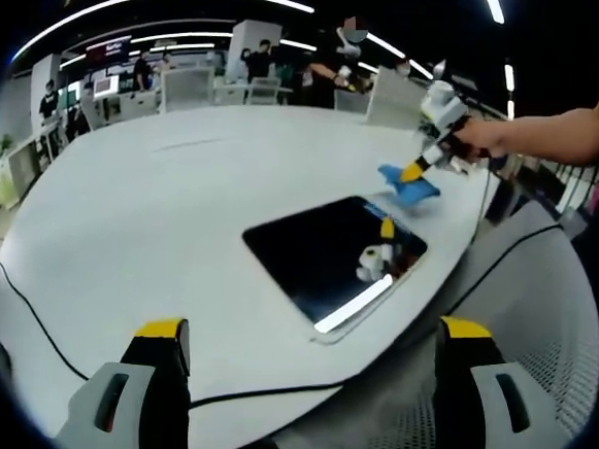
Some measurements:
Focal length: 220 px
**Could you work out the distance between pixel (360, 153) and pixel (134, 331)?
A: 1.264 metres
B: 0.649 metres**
B

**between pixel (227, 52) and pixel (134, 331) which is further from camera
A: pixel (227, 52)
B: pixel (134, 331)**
A

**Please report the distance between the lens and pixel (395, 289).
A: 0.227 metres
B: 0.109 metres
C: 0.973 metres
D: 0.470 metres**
A

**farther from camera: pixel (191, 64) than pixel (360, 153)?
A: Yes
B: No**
A

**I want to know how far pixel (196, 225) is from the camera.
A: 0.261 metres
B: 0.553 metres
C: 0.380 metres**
A

